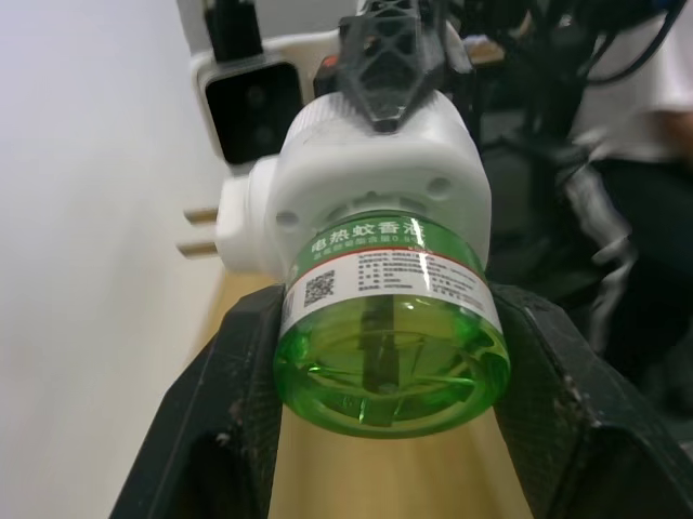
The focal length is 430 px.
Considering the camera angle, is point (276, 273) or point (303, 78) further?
point (303, 78)

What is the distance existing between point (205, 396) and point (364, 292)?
2.8 cm

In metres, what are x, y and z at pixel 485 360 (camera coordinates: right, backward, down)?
(0.023, -0.069, 0.017)

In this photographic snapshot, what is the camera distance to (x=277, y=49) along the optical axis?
16.7 centimetres

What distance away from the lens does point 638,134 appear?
866 mm

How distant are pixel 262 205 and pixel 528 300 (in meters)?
0.065

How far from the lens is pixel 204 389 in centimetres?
6.2

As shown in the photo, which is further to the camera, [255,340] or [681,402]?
[681,402]

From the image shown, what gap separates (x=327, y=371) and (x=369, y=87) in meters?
0.061

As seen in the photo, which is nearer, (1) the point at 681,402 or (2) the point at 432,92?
(2) the point at 432,92

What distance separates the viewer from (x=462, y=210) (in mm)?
92

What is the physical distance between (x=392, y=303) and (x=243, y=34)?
0.457 feet

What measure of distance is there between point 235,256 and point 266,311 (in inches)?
1.60

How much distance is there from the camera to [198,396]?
0.061 meters

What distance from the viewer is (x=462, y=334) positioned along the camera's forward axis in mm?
66

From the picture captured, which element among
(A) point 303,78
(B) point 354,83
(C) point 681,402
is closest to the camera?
(B) point 354,83

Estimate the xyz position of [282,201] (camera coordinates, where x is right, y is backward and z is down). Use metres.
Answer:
(-0.014, -0.095, -0.013)

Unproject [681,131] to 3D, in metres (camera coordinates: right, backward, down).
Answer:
(0.645, -0.804, -0.244)

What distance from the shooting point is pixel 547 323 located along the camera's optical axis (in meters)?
0.071

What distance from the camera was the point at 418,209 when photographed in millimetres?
89

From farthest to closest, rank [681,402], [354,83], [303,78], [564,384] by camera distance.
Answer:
[681,402]
[303,78]
[354,83]
[564,384]

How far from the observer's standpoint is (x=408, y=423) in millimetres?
80

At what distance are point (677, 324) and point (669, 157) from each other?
34.1 cm
